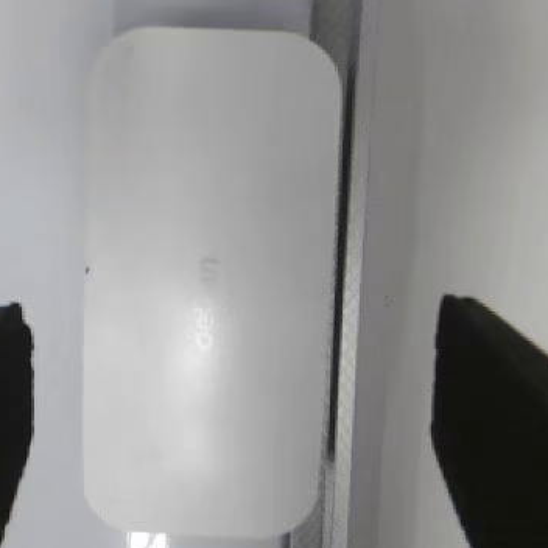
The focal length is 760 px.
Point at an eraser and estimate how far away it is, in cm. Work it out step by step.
Position in the image: (210, 285)
Endpoints: (199, 536), (217, 30)
Apparent size = √((217 − 199)² + (536 − 30)²) = 506 px
Real size ≈ 13.7 cm
Depth = focal length × real size / apparent size = 760 × 13.7 / 506 = 20.6 cm
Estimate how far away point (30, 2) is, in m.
0.208
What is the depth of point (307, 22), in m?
0.207
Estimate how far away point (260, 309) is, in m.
0.207
